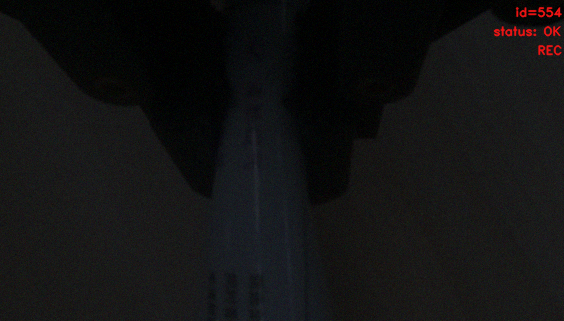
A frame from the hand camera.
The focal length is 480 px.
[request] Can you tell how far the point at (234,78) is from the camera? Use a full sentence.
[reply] The point at (234,78) sits 8.4 centimetres from the camera.
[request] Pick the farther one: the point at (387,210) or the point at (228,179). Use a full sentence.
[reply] In this photo, of the point at (387,210) and the point at (228,179), the more distant one is the point at (387,210).
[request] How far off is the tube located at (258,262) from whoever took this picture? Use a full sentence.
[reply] The tube located at (258,262) appears at a camera distance of 8.1 centimetres.
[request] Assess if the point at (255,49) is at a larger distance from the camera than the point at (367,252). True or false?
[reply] False
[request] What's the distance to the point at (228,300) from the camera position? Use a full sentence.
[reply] The point at (228,300) lies at roughly 8.1 centimetres from the camera.
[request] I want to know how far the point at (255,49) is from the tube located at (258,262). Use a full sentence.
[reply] Measured point to point, the point at (255,49) and the tube located at (258,262) are 3.7 centimetres apart.
